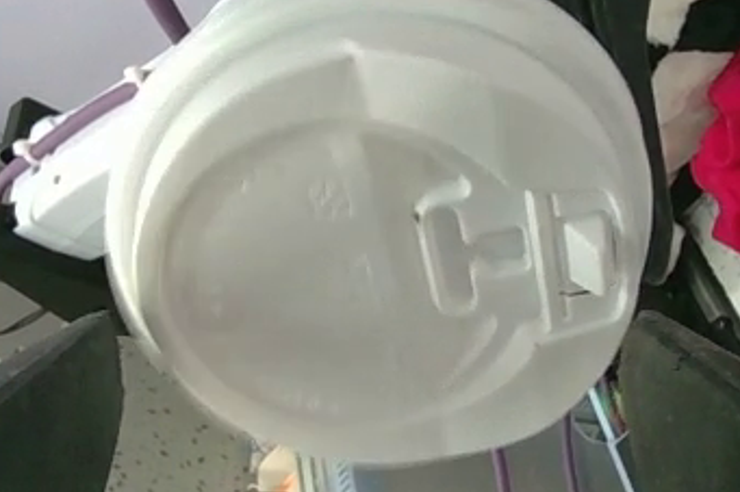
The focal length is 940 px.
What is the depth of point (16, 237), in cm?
45.8
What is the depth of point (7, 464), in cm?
10.1
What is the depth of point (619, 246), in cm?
13.9
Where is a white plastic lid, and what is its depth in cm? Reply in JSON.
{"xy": [383, 202], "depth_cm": 13.1}
